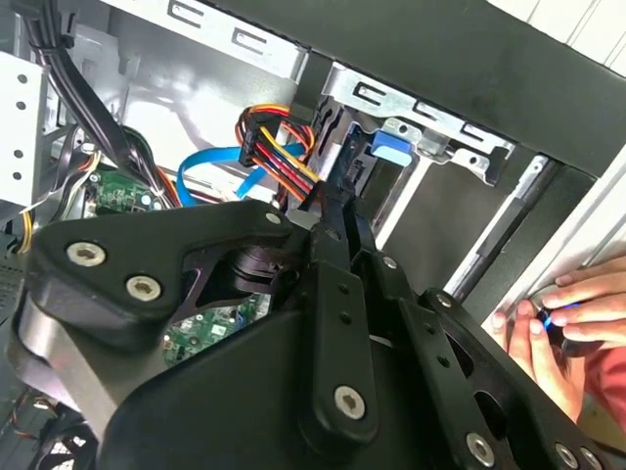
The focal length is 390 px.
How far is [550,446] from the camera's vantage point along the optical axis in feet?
0.250

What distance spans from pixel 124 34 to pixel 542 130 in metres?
0.279

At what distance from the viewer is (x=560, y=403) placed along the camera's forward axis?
0.416m

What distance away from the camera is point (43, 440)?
13.29 inches

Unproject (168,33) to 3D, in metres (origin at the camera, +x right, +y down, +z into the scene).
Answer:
(-0.103, -0.145, 0.280)

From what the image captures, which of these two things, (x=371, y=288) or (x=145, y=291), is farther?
(x=371, y=288)

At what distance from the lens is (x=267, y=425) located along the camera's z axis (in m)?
0.060

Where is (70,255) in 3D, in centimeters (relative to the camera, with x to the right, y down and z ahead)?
(-4.2, 0.4, 6.7)

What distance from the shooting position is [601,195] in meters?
0.365

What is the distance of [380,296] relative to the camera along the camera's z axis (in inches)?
4.27

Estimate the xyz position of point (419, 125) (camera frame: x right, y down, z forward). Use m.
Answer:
(0.046, -0.045, 0.163)

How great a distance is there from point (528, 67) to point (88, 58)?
236 mm

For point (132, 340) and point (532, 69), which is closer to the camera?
point (132, 340)

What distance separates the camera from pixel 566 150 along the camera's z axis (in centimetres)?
15.4

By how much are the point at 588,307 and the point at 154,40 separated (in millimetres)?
447

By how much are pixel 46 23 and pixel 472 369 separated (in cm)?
19.9

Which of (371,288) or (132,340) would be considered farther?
(371,288)

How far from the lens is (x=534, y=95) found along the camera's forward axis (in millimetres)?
144

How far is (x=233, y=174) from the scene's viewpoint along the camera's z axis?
322mm

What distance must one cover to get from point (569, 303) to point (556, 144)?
12.05 inches

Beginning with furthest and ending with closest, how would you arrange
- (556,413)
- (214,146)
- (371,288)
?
1. (214,146)
2. (371,288)
3. (556,413)

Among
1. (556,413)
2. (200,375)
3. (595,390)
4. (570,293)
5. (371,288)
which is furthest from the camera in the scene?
(595,390)

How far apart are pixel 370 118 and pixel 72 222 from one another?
0.126 metres
